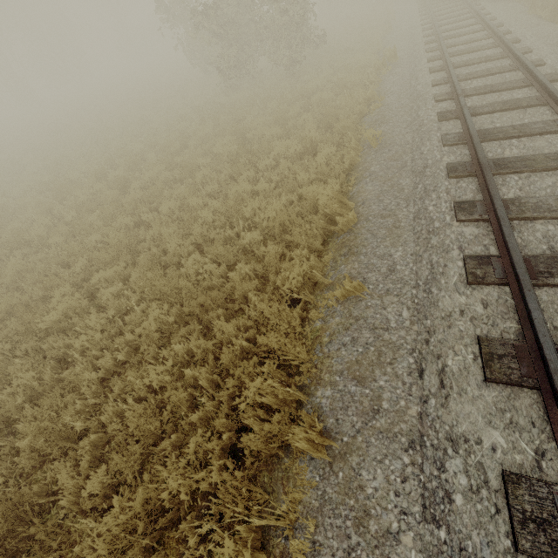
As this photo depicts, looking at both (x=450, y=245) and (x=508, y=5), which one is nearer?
(x=450, y=245)

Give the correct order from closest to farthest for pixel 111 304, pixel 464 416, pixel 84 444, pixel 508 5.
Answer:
pixel 464 416
pixel 84 444
pixel 111 304
pixel 508 5

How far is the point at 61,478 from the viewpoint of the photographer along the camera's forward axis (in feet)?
11.3

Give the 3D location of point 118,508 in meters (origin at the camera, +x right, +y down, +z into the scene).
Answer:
(-1.65, 2.35, 2.86)

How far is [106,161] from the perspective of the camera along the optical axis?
1198cm

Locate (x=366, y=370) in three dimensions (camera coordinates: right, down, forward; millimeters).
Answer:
(1004, 1044, 3197)

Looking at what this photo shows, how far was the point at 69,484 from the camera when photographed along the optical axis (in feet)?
11.0

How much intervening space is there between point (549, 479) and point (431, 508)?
35.8 inches

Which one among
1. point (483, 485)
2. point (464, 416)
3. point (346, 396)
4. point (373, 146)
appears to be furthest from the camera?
point (373, 146)

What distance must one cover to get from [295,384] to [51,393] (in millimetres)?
3891

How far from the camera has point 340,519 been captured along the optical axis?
2.41m

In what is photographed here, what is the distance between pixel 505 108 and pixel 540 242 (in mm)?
4216

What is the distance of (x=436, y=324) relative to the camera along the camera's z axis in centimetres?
325

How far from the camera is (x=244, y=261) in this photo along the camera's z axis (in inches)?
217

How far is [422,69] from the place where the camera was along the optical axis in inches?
359

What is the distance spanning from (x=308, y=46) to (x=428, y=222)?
15468 mm

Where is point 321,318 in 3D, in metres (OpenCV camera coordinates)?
(0.62, 0.58, 4.11)

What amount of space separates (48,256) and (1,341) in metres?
2.89

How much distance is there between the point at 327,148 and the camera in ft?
24.0

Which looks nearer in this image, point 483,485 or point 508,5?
point 483,485

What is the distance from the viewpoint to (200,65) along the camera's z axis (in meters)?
19.1

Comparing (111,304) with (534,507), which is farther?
(111,304)
